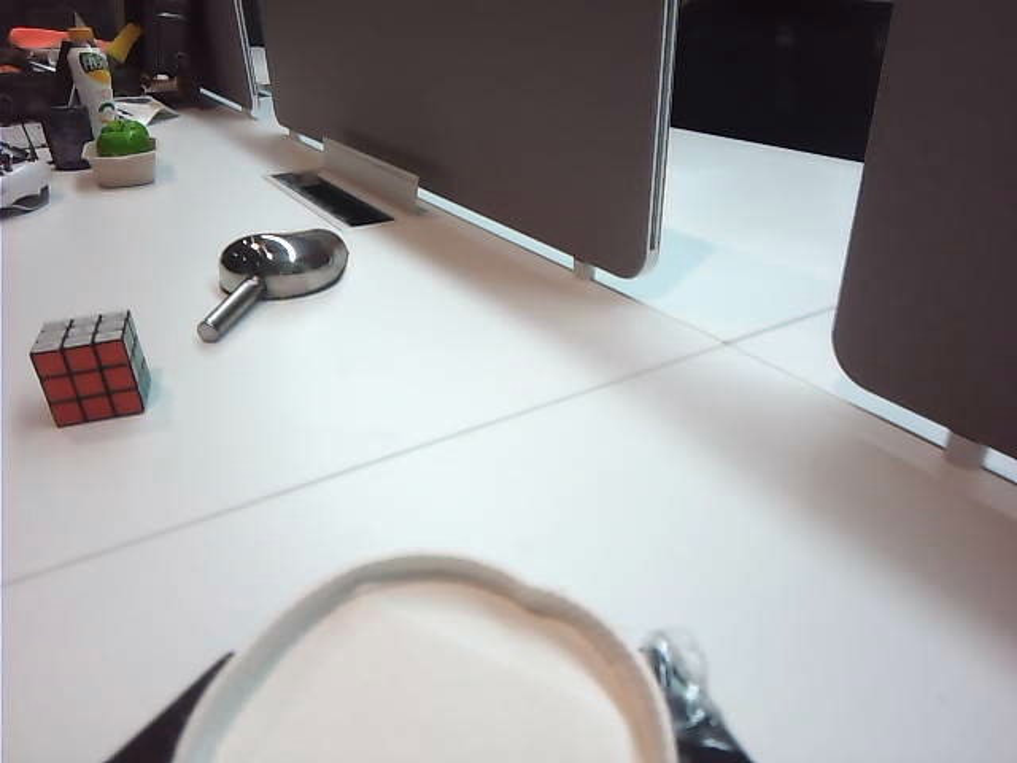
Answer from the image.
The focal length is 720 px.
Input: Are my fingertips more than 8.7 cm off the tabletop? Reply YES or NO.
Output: YES
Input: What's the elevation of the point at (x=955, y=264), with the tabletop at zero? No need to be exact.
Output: 12 cm
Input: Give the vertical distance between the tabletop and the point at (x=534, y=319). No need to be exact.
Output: 0 cm
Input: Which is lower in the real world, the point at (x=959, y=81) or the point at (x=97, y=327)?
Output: The point at (x=97, y=327)
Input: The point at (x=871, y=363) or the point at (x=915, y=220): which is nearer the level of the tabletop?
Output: The point at (x=871, y=363)
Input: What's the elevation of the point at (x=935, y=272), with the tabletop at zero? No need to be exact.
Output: 12 cm
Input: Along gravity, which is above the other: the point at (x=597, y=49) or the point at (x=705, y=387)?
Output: The point at (x=597, y=49)
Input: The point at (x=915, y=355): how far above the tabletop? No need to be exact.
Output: 6 cm
